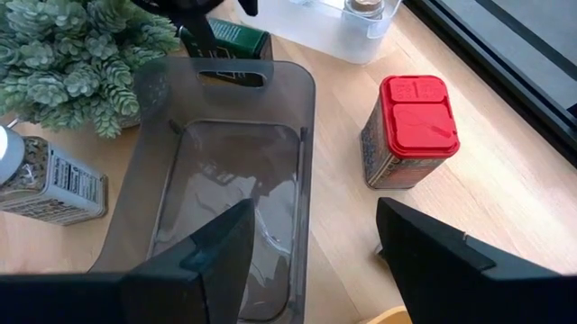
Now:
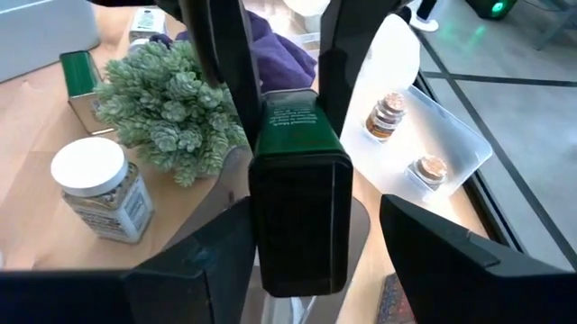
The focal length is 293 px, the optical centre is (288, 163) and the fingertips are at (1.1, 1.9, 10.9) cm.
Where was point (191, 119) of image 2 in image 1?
[73, 58]
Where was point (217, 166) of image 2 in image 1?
[130, 103]
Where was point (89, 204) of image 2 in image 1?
[10, 196]
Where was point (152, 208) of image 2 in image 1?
[100, 174]
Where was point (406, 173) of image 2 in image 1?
[343, 17]
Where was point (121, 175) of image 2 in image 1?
[17, 153]
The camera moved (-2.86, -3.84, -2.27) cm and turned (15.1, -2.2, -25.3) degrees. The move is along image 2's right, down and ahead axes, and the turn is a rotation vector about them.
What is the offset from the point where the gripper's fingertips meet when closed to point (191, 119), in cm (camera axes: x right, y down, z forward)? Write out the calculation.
In image 1: (73, 58)
Lens distortion: small
Corrected for the turn = (73, 58) rotated by (-15.1, 2.2, 25.3) degrees = (149, 69)
Parallax in y = 69 − 119 = -50 px
Pixels from centre = 69 − 163 = -94 px
Depth = (focal length × move down − pixels from centre × move ahead) ÷ parallax = (293 × (-3.84) − (-94) × (-2.27)) ÷ (-50) = (-1125.12 − 213.38) ÷ (-50) = -1338.5 ÷ (-50) = 26.8 cm
Right of the camera = (x − centre x) × depth ÷ focal length = (191 − 288) × 26.8 ÷ 293 = -8.9 cm
Down from the camera = (y − centre y) × depth ÷ focal length = (119 − 163) × 26.8 ÷ 293 = -4.0 cm
Offset = (right, down, depth) − fingertips = (-8.9, -4.0, 26.8) − (1.1, 1.9, 10.9) = (-10.0, -5.9, 15.9) cm
Would the fingertips close on that exact spot? no
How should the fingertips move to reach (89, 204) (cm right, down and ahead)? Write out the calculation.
In image 1: (10, 196)
Lens distortion: small
Corrected for the turn = (10, 196) rotated by (-15.1, 2.2, 25.3) degrees = (24, 152)
Parallax in x = 24 − 89 = -65 px
Pixels from centre = 24 − 288 = -264 px
Depth = (focal length × move right − pixels from centre × move ahead) ÷ parallax = (293 × (-2.86) − (-264) × (-2.27)) ÷ (-65) = (-837.98 − 599.28) ÷ (-65) = -1437.26 ÷ (-65) = 22.1 cm
Right of the camera ≈ -15.1 cm
Down from the camera ≈ 3.2 cm
Offset = (right, down, depth) − fingertips = (-15.1, 3.2, 22.1) − (1.1, 1.9, 10.9) = (-16.2, 1.3, 11.2) cm
Would the fingertips close on that exact spot? no
